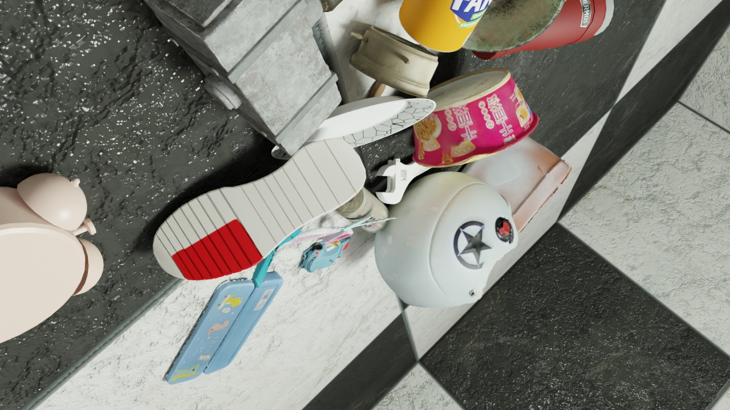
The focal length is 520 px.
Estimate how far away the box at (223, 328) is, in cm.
79.0
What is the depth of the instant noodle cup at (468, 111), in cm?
71.6
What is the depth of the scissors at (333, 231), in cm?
75.5
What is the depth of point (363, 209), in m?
0.78
